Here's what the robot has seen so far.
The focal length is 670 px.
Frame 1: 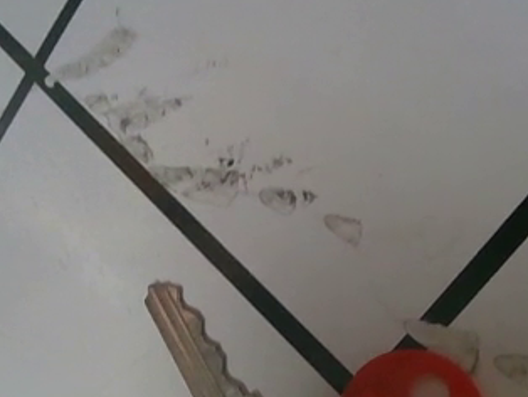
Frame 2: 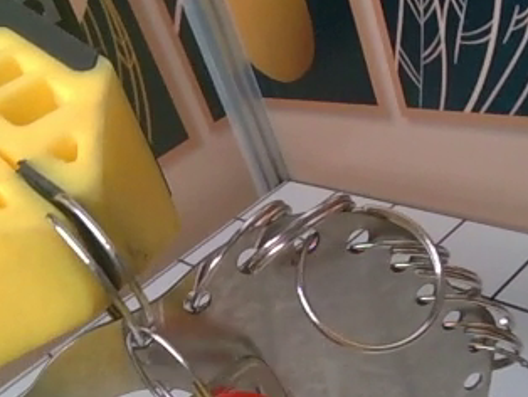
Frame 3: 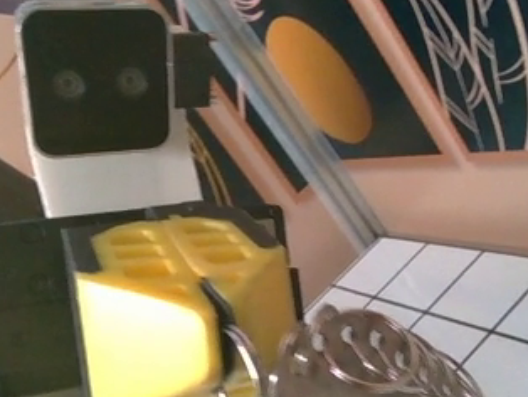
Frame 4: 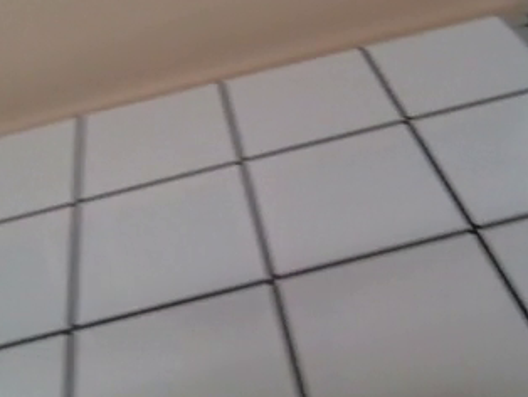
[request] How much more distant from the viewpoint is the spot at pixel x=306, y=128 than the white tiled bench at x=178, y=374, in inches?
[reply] 5.0 in
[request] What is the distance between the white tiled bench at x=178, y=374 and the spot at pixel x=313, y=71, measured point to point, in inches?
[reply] 9.8 in
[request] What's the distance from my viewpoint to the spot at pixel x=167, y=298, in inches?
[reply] 12.6 in
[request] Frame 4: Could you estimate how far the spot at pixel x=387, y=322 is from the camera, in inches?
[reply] 11.3 in
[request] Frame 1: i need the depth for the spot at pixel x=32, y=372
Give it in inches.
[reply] 5.3 in
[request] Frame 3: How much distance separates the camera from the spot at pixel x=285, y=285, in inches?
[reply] 6.2 in
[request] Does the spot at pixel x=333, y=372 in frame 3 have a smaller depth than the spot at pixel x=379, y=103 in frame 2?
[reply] yes
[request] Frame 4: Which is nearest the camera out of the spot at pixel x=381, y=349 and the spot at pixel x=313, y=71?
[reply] the spot at pixel x=381, y=349
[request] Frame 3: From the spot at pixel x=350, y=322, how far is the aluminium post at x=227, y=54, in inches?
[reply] 30.3 in
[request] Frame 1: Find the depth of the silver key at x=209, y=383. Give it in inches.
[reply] 4.5 in
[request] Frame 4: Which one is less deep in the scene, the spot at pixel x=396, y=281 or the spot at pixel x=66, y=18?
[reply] the spot at pixel x=396, y=281
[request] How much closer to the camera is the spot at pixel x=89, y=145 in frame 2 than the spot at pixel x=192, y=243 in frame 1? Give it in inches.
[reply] 1.0 in
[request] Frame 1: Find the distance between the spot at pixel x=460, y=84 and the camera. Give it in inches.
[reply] 4.0 in
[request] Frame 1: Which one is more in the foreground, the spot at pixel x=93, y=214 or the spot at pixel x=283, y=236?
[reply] the spot at pixel x=283, y=236
